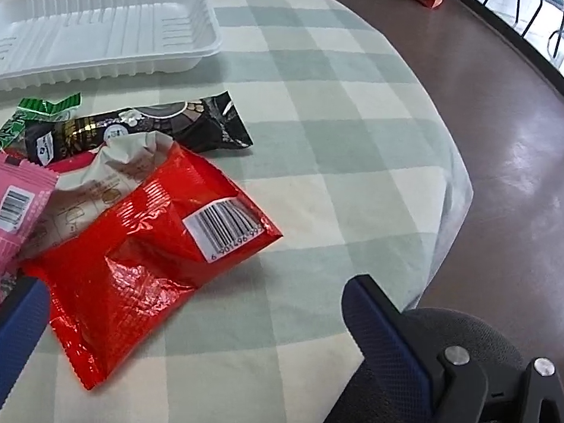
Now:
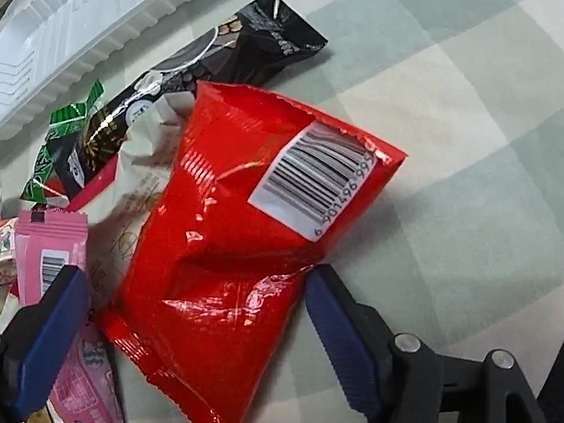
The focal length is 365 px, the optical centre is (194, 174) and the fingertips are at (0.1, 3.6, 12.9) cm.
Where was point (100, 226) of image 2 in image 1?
[62, 193]
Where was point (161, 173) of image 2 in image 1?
[123, 178]
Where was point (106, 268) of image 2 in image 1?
[48, 227]
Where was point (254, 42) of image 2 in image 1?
[208, 124]
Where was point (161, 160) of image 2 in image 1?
[127, 169]
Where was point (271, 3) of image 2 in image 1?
[225, 103]
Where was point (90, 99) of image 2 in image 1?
[62, 104]
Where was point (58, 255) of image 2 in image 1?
[23, 193]
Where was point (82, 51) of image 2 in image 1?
[72, 66]
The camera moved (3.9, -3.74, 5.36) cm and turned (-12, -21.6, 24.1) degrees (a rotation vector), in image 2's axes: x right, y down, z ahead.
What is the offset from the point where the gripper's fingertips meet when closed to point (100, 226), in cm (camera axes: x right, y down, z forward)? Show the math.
Match in image 1: (62, 193)
Lens distortion: small
With the camera's turn undone = (62, 193) rotated by (12, 21.6, -24.1) degrees = (204, 140)
Shift in x = 204 - 100 = 104 px
Pixels from centre = 204 - 194 = 10 px
Depth = (focal length * move right - pixels from centre * move ahead) / shift = (365 * 3.9 - 10 * 5.36) / 104 = (1423.5 - 53.6) / 104 = 1369.9 / 104 = 13.2 cm
Right of the camera = (x - centre x) * depth / focal length = (100 - 194) * 13.2 / 365 = -3.4 cm
Down from the camera = (y - centre y) * depth / focal length = (226 - 174) * 13.2 / 365 = 1.9 cm
From the fingertips = (right, down, depth) - fingertips = (-3.4, 1.9, 13.2) - (0.1, 3.6, 12.9) = (-3.5, -1.7, 0.3) cm
If I closed now, would that point be between the fingertips? maybe
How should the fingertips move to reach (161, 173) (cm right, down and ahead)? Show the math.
Match in image 1: (123, 178)
Lens distortion: small
With the camera's turn undone = (123, 178) rotated by (12, 21.6, -24.1) degrees = (250, 102)
Shift in x = 250 - 161 = 89 px
Pixels from centre = 250 - 194 = 56 px
Depth = (focal length * move right - pixels from centre * move ahead) / shift = (365 * 3.9 - 56 * 5.36) / 89 = (1423.5 - 300.16) / 89 = 1123.34 / 89 = 12.6 cm
Right of the camera = (x - centre x) * depth / focal length = (161 - 194) * 12.6 / 365 = -1.1 cm
Down from the camera = (y - centre y) * depth / focal length = (173 - 174) * 12.6 / 365 = 0.0 cm
From the fingertips = (right, down, depth) - fingertips = (-1.1, 0.0, 12.6) - (0.1, 3.6, 12.9) = (-1.2, -3.6, -0.3) cm
If I closed now, would that point be between the fingertips? no
